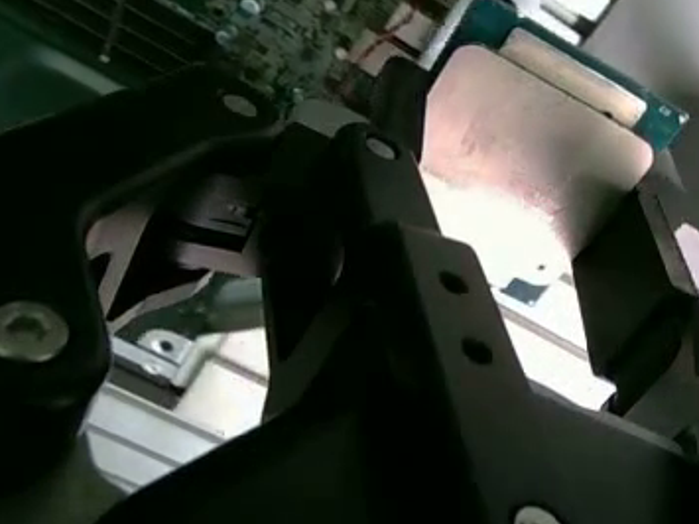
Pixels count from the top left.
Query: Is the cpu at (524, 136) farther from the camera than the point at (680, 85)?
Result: no
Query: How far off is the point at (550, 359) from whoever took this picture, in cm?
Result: 45.9 cm
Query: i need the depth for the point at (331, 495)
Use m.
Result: 0.069 m
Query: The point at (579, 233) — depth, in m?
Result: 0.149 m
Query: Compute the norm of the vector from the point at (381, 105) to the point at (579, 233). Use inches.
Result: 1.9 in
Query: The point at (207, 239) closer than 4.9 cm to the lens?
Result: no
